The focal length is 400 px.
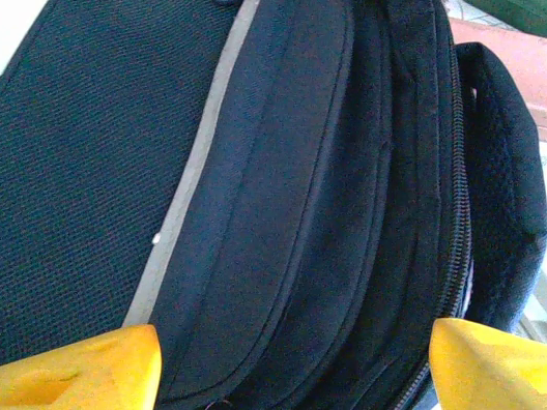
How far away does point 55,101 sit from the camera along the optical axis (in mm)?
184

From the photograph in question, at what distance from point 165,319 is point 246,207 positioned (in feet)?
0.175

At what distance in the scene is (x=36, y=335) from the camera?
146mm

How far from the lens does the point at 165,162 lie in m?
0.174

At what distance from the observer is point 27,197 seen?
0.542 ft

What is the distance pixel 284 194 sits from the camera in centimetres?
16.8

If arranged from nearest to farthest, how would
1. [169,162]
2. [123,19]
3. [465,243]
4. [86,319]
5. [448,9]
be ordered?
[465,243], [86,319], [169,162], [123,19], [448,9]

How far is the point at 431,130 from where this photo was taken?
0.149 metres

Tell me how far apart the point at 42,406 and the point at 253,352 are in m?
0.088

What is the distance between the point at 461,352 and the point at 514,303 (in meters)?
0.057

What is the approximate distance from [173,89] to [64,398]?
5.99 inches

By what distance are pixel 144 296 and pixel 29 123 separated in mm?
95

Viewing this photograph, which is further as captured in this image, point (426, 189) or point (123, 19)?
point (123, 19)

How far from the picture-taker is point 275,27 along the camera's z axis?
20.0 cm

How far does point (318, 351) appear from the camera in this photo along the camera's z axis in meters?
0.143

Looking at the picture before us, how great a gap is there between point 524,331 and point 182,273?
184mm

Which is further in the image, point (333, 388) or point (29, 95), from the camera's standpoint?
point (29, 95)

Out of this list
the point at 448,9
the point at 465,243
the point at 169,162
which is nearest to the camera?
the point at 465,243

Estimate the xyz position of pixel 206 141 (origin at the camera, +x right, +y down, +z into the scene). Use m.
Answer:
(-0.029, -0.028, 0.176)

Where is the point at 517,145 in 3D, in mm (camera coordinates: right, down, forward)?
(79, -19, 127)

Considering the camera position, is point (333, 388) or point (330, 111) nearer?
point (333, 388)

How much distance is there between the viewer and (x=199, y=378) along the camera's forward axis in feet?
0.469

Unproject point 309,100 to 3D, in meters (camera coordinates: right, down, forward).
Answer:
(0.016, -0.048, 0.183)
